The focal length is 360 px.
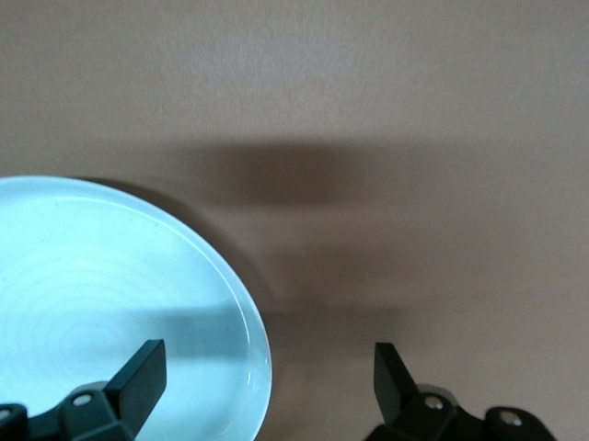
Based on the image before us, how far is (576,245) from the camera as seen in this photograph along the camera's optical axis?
0.585 feet

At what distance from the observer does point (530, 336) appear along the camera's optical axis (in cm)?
19.1

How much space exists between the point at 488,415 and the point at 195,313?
0.132 m

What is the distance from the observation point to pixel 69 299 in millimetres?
175

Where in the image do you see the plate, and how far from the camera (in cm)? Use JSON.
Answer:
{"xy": [111, 304], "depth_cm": 17.6}

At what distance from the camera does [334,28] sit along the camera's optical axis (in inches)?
5.86

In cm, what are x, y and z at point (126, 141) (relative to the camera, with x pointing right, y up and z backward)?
(-7.6, 3.6, -15.8)

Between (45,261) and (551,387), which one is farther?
(551,387)

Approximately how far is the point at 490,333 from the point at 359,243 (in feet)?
0.297

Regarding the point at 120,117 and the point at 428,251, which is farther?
the point at 428,251

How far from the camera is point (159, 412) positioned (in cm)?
19.2

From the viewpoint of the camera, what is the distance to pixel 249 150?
0.161 metres

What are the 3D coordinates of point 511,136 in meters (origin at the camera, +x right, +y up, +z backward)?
(0.099, 0.040, -0.163)

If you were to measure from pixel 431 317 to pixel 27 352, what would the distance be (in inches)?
8.24

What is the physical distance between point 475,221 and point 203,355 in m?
0.153

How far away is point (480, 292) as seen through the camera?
0.183 meters

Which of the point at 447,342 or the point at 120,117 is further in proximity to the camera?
the point at 447,342

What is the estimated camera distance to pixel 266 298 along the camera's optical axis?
18.0 centimetres
